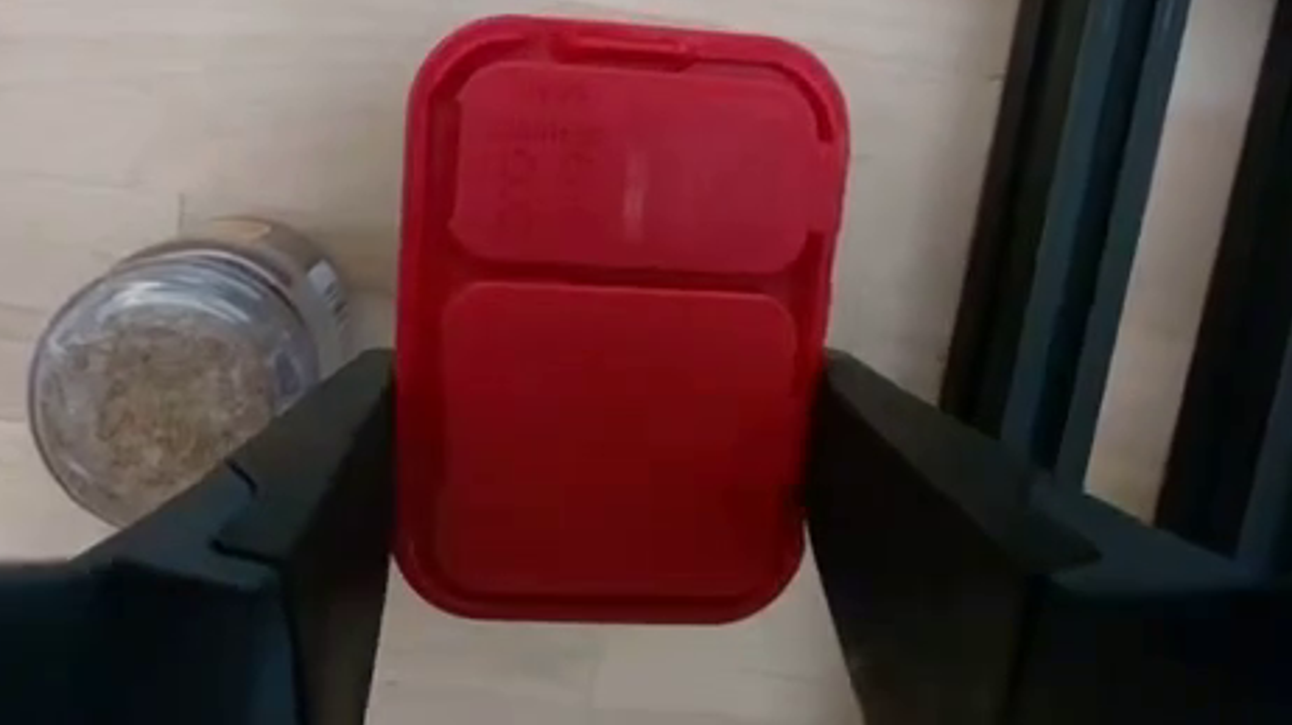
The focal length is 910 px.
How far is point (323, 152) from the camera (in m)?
0.168
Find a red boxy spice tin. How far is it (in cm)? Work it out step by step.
Position in the image: (630, 152)
Edge pixels: (597, 619), (634, 26)
Size in the image = √((634 - 597)² + (619 - 26)²) = 594 px
Real size ≈ 6.3 cm
Distance = focal length · real size / size in the image = 910 · 6.3 / 594 = 9.7 cm
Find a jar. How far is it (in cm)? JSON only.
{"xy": [188, 348], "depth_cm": 11.7}
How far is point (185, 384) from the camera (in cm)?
11.7
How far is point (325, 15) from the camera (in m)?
0.166
